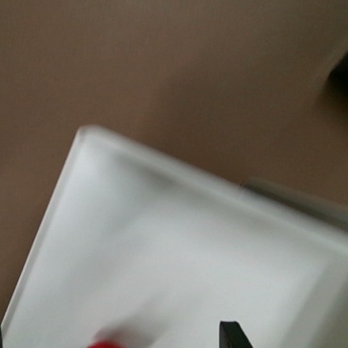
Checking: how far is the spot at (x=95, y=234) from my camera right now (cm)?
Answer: about 22.7 cm
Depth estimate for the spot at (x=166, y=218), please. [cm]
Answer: about 23.3 cm
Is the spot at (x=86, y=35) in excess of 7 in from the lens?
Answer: yes
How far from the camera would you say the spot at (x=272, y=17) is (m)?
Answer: about 0.382 m
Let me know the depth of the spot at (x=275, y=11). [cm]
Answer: about 38.1 cm
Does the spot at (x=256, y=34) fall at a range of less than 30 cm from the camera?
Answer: no
